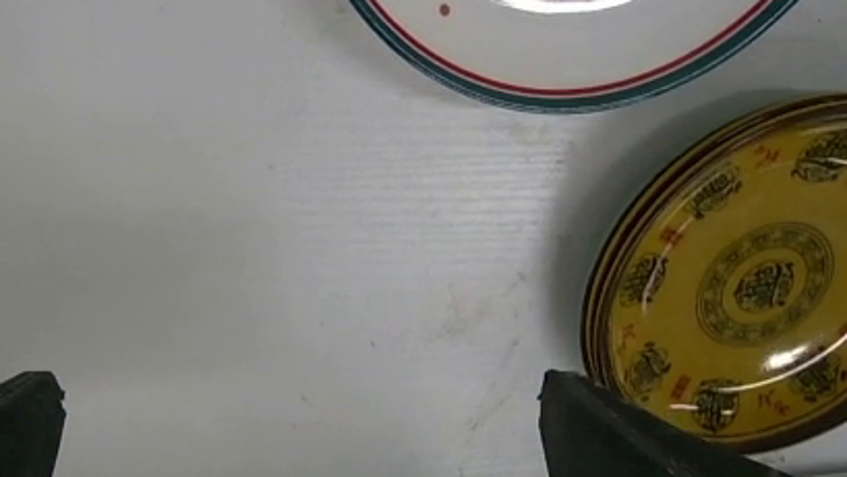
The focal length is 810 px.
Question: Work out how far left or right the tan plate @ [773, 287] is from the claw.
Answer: right: 17.9 centimetres

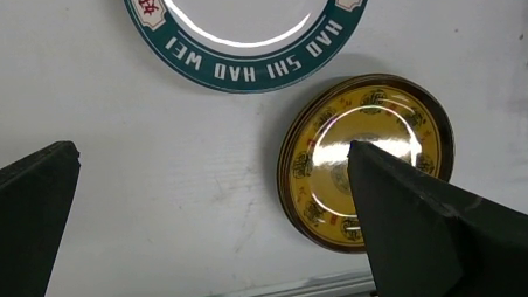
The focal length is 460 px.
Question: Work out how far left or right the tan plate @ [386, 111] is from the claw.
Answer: right: 13.5 centimetres

